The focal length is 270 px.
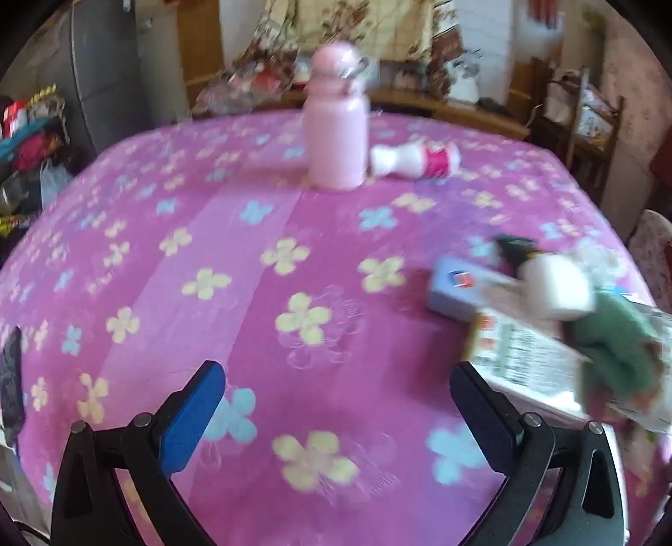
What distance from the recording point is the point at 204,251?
0.208m

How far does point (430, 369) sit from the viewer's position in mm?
152

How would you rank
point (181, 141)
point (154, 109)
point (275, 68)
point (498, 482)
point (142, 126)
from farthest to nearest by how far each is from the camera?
point (154, 109)
point (142, 126)
point (275, 68)
point (181, 141)
point (498, 482)

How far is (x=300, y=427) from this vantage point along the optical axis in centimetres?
13.0

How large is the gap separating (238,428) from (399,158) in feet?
0.944

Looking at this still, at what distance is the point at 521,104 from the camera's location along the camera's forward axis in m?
1.064

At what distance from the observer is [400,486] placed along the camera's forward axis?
108 millimetres

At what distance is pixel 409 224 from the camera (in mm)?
233

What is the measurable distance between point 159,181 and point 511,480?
41.8cm

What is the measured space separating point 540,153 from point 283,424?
692 millimetres

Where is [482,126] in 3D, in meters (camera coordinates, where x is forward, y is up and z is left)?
(1.082, 0.783, -0.765)

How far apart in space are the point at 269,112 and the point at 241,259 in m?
0.380

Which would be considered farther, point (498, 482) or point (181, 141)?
point (181, 141)

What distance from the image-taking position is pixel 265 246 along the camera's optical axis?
0.213 m

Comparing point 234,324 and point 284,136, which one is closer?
point 234,324

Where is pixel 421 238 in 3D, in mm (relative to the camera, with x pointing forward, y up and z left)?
(223, 31, -75)

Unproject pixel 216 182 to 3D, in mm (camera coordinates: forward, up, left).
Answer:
(274, 107, 139)

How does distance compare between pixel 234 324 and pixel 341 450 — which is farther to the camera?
pixel 234 324

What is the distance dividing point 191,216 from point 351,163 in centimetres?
17.3

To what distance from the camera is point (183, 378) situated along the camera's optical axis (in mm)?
142

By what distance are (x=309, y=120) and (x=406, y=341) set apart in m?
0.231

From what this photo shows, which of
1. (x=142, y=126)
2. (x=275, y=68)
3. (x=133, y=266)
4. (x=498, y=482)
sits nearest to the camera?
(x=498, y=482)

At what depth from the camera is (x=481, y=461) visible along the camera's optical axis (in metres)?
0.112
